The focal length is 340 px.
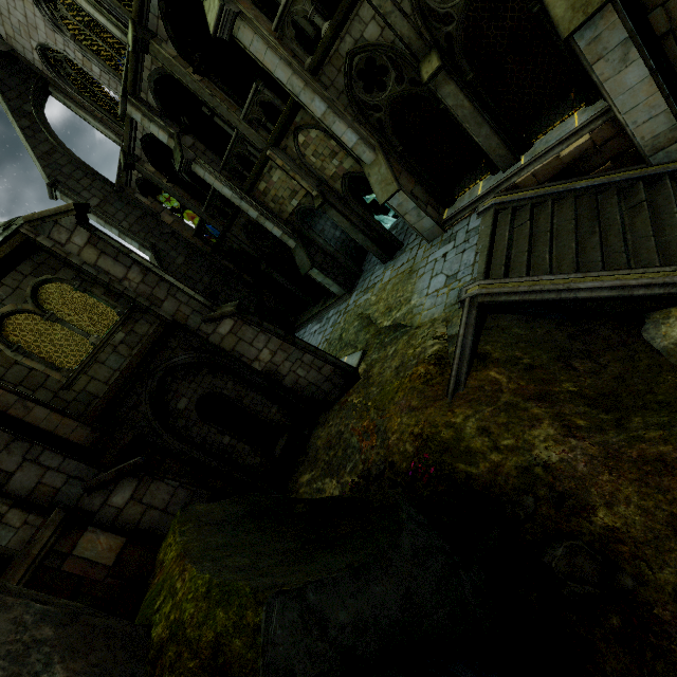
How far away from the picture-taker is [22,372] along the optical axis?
23.9 feet

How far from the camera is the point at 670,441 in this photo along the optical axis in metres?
5.13

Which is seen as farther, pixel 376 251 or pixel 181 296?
pixel 376 251

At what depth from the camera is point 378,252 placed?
49.3 feet

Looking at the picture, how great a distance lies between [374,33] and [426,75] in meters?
1.81

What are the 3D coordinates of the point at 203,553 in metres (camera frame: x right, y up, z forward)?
(-1.70, -2.72, 4.27)

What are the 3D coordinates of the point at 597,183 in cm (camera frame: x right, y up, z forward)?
(690, 413, 903)

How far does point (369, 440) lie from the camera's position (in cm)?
809

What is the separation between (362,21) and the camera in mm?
9094

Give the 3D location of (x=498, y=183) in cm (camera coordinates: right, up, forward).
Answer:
(497, 480, 1049)

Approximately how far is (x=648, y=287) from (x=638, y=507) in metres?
4.48

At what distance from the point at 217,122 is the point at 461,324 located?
1512cm

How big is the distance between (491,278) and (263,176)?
10326mm

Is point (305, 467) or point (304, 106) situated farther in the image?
point (304, 106)

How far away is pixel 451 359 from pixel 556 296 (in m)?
2.70

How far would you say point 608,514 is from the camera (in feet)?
15.9

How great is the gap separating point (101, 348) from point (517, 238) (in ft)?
36.8

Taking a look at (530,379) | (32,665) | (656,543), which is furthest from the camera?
(530,379)

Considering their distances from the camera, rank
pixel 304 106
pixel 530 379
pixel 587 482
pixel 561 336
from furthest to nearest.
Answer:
pixel 304 106
pixel 561 336
pixel 530 379
pixel 587 482

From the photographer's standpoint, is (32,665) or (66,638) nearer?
(32,665)

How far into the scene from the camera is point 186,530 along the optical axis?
16.3 ft

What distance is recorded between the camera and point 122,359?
8.37 meters

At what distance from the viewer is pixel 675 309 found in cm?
677
